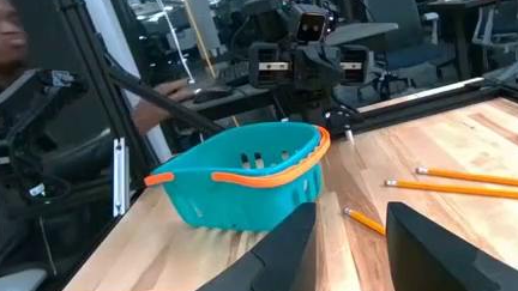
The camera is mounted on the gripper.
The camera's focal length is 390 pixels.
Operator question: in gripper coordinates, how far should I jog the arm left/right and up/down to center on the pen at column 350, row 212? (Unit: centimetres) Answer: Shift 3.2cm right and 18.9cm down.
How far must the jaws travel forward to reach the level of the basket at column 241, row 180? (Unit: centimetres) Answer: I'd say 30.6cm.
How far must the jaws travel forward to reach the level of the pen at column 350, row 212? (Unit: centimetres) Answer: I'd say 33.9cm.
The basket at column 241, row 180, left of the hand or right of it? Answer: The answer is left.
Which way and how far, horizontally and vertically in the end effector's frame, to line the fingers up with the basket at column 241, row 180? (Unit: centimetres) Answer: Go 9.6cm left and 12.9cm down.
